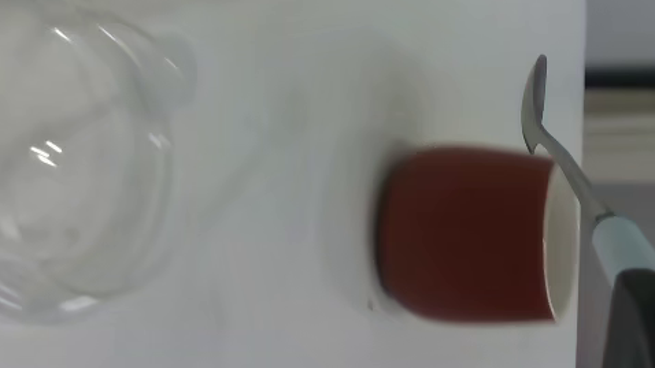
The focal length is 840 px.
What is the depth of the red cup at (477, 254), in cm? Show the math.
Actual size ≈ 8.6 cm
Opposite edges: (477, 149), (477, 322)
Apparent size = 322 - 149 = 173 px
Distance = focal length · actual size / apparent size = 840 · 8.6 / 173 = 41.8 cm
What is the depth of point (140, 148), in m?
0.266
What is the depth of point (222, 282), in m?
0.307
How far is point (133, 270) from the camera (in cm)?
26.4
